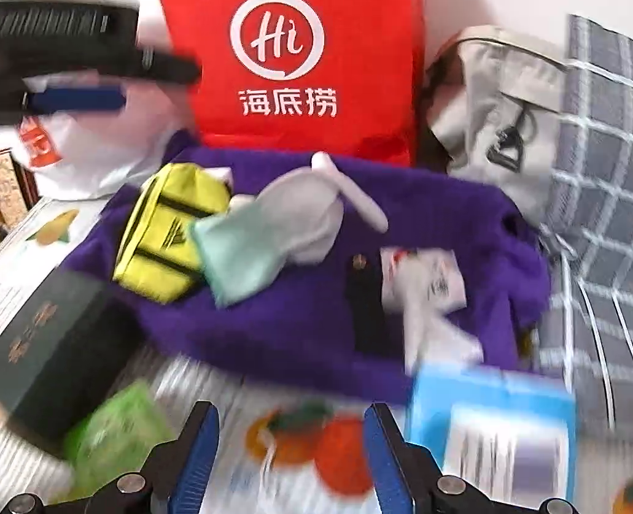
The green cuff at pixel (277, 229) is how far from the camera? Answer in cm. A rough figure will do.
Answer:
approx. 28cm
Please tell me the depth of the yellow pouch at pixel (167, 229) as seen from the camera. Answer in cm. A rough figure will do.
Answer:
approx. 29cm
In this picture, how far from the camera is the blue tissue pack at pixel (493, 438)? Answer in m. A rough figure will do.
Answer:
approx. 0.14m
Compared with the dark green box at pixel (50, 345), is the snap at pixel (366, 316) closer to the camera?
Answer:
no
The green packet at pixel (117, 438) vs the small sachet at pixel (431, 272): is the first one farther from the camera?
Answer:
no
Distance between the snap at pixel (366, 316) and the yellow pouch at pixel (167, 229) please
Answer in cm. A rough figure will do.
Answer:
approx. 17cm
